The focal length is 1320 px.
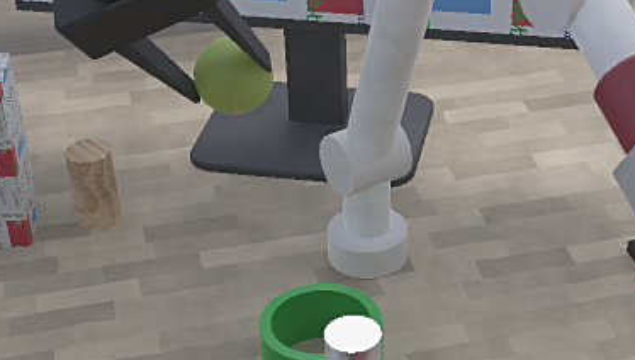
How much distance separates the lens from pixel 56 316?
1.089m

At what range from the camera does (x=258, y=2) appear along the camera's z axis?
1.243m

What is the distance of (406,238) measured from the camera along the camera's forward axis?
3.655 ft

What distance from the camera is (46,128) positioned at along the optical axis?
1347 mm

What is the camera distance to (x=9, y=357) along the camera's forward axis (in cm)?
104.8
